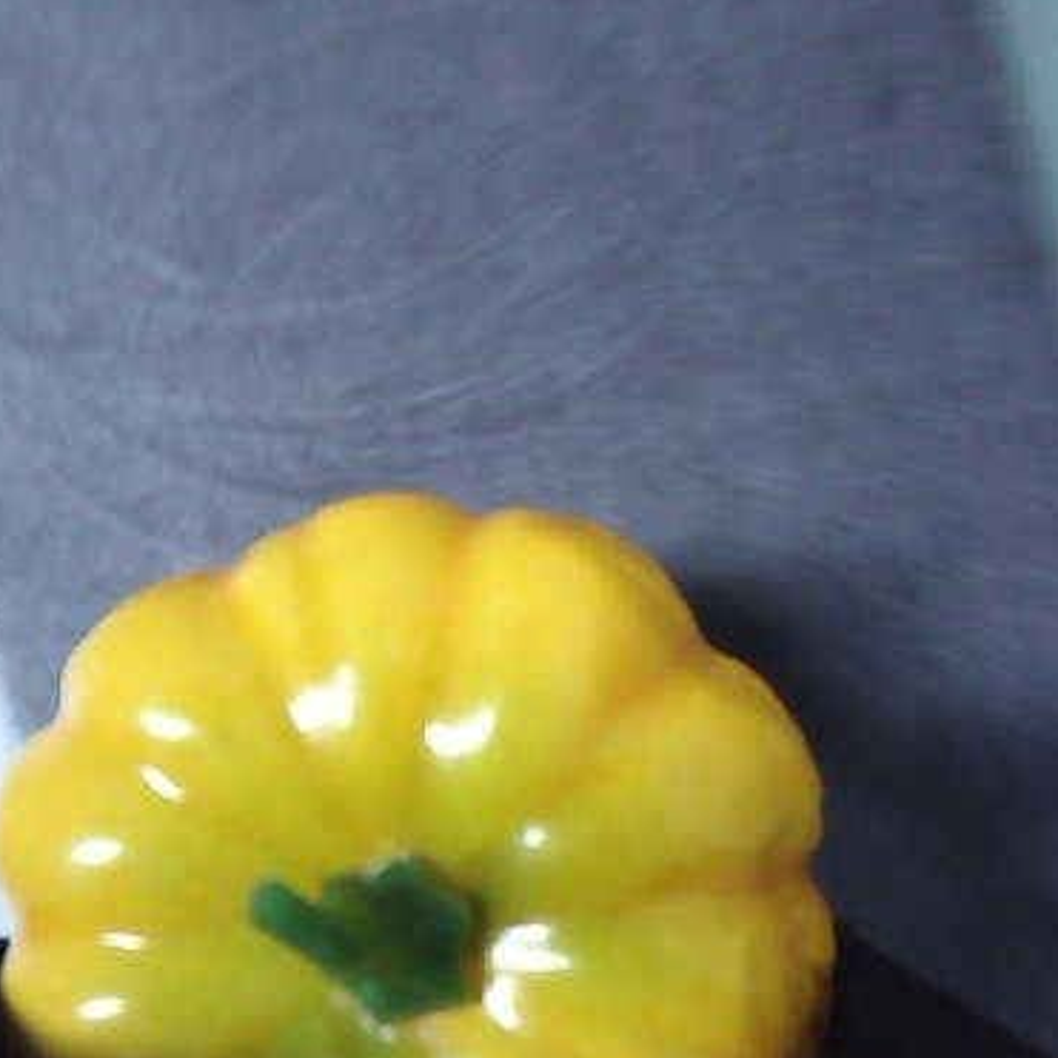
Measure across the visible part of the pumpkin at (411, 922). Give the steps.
Actual size ≈ 6.4 cm
Edges: (12, 947), (820, 897)
Size in the image = √((820 - 12)² + (947 - 897)²) = 810 px
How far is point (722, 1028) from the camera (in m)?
0.093
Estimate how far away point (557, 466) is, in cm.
17.9
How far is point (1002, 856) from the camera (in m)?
0.172
